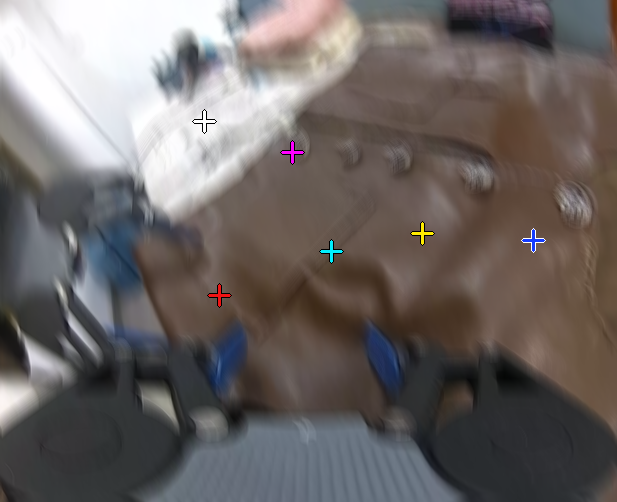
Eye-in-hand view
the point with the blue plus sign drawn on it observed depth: 14.7 centimeters.
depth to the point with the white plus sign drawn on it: 50.7 centimeters.
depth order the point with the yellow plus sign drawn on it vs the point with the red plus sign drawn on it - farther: The point with the red plus sign drawn on it.
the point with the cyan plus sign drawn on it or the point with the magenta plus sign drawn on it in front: The point with the cyan plus sign drawn on it.
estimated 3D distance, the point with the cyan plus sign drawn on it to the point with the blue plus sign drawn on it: 12.8 centimeters.
